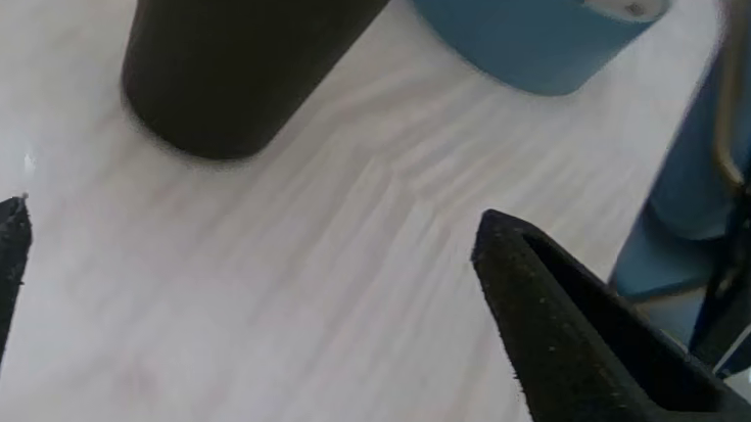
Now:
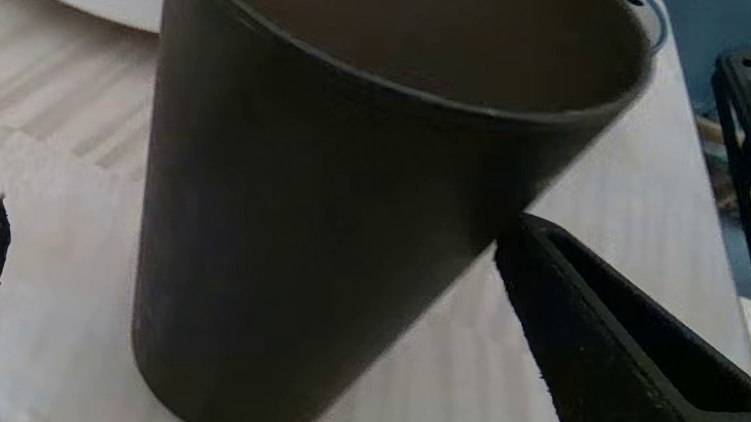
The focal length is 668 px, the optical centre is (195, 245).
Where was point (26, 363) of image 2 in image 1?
[43, 63]
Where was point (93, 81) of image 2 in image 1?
out of view
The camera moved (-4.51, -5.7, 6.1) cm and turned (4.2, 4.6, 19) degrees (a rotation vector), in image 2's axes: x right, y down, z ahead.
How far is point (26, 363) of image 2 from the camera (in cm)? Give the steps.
Match in image 1: (43, 63)
Lens distortion: small
Without the rotation = (43, 63) rotated by (-4.2, -4.6, -19) degrees = (-55, 178)
Parallax in y = 178 − 363 = -185 px
Pixels from centre = 178 − 245 = -67 px
Depth = (focal length × move down − pixels from centre × move ahead) ÷ parallax = (668 × (-5.7) − (-67) × 6.1) ÷ (-185) = (-3807.6 − (-408.7)) ÷ (-185) = -3398.9 ÷ (-185) = 18.4 cm
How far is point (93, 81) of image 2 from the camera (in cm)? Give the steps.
Match in image 1: out of view, so can't triangulate
Depth ≈ 27.1 cm
